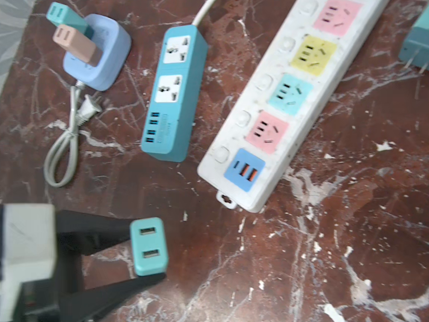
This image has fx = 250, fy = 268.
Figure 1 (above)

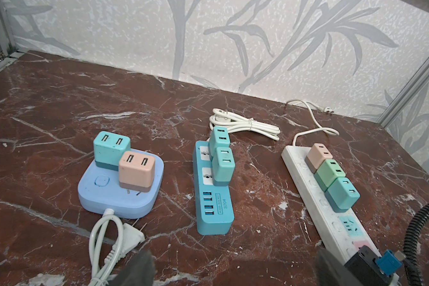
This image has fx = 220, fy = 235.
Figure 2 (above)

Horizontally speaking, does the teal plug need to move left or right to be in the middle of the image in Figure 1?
Right
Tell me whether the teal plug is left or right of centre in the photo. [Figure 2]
Left
